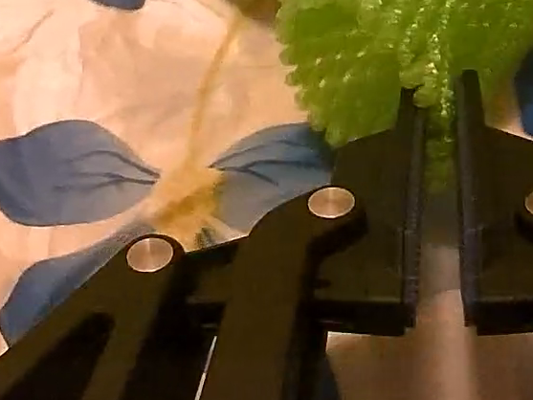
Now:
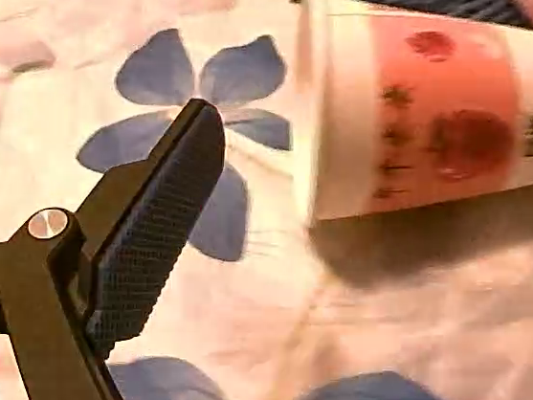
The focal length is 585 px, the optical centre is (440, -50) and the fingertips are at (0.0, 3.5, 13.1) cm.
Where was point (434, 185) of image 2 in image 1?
out of view
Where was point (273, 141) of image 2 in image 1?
out of view
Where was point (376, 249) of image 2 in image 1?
out of view
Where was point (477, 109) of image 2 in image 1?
out of view
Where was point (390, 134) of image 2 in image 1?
out of view
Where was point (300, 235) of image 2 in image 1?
out of view
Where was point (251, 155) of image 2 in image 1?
out of view
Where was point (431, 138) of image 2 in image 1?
out of view
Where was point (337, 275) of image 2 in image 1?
[248, 19]
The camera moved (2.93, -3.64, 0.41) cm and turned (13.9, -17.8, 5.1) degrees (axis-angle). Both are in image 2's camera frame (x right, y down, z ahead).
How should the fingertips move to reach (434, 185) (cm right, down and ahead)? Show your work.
Match in image 1: out of view, so can't triangulate
Estimated depth: about 15.5 cm
Right of the camera: about -0.2 cm
Down from the camera: about 6.6 cm
Offset = (right, down, depth) - fingertips = (-0.2, 6.6, 15.5) - (0.0, 3.5, 13.1) = (-0.2, 3.1, 2.4) cm
If I closed now, would that point be between the fingertips? no
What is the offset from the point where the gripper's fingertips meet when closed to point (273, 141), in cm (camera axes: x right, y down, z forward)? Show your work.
Match in image 1: out of view, so can't triangulate
Estimated depth: about 20.1 cm
Right of the camera: about -6.2 cm
Down from the camera: about 7.0 cm
Offset = (right, down, depth) - fingertips = (-6.2, 7.0, 20.1) - (0.0, 3.5, 13.1) = (-6.2, 3.5, 7.0) cm
If I closed now, would that point be between the fingertips? no
